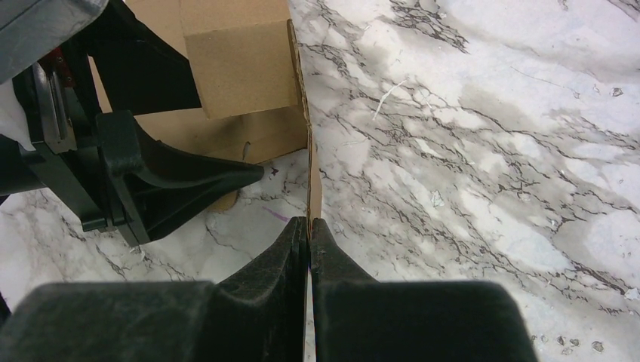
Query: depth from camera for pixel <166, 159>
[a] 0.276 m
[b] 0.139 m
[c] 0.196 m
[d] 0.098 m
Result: b
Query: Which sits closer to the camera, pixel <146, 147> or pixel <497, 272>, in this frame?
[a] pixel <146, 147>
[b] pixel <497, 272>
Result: a
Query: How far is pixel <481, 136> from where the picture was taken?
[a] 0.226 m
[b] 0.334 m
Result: a
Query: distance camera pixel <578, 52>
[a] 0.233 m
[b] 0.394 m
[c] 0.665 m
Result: a
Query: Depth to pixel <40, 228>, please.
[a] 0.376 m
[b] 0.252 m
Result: b
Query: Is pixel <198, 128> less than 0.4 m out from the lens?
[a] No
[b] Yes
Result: b
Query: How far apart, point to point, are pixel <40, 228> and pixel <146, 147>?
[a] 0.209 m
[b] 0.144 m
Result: a
